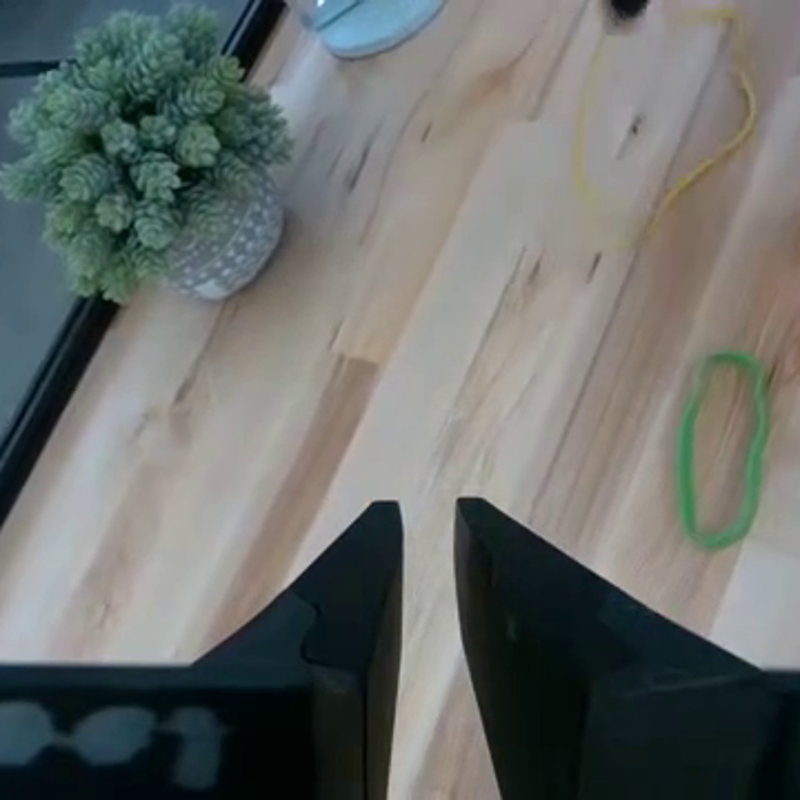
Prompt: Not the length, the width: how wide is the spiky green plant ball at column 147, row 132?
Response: 11.8 cm

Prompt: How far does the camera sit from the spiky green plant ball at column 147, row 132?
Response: 34.2 cm

